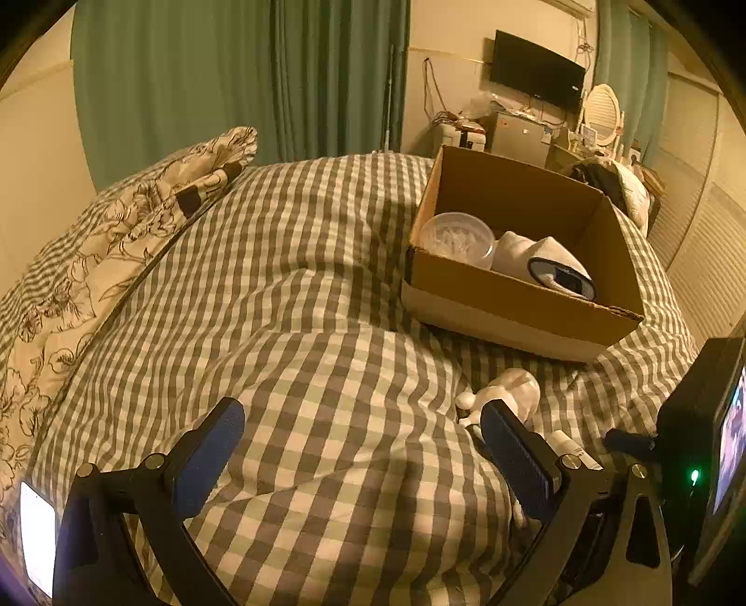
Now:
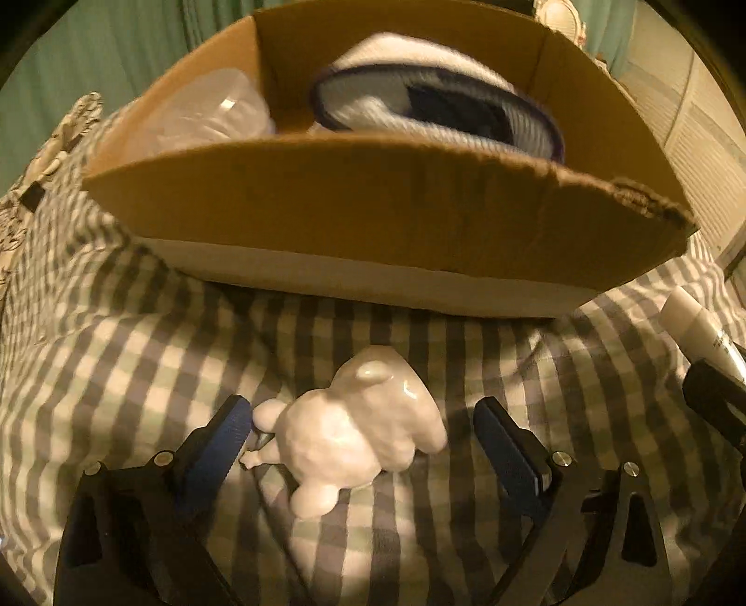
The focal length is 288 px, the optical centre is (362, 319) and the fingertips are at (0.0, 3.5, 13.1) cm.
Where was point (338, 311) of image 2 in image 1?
[489, 351]
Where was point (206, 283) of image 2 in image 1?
[420, 323]
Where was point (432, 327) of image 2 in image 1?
[531, 363]
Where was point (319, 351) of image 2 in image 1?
[483, 369]
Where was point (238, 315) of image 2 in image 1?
[440, 345]
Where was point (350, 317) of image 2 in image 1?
[494, 355]
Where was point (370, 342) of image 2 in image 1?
[506, 367]
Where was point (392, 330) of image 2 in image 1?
[513, 363]
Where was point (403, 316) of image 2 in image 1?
[518, 357]
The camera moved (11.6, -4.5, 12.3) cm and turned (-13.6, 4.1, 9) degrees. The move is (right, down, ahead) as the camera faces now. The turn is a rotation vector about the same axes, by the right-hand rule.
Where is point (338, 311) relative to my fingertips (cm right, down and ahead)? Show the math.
Match in image 1: (489, 351)
Lens distortion: too large to triangulate
Depth by eye ≈ 14.4 cm
Right of the camera = (x - centre x) * depth / focal length = (338 - 362) * 14.4 / 288 = -1.2 cm
Down from the camera = (y - centre y) * depth / focal length = (311 - 319) * 14.4 / 288 = -0.4 cm
Offset = (right, down, depth) - fingertips = (-1.2, -0.4, 14.4) - (0.0, 3.5, 13.1) = (-1.2, -3.9, 1.3) cm
If I closed now, would that point be between the fingertips? no
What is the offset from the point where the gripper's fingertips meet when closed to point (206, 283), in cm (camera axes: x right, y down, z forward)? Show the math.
Match in image 1: (420, 323)
Lens distortion: too large to triangulate
Depth by eye ≈ 13.8 cm
Right of the camera ≈ -8.4 cm
Down from the camera ≈ -1.9 cm
Offset = (right, down, depth) - fingertips = (-8.4, -1.9, 13.8) - (0.0, 3.5, 13.1) = (-8.4, -5.4, 0.7) cm
If I closed now, would that point be between the fingertips? no
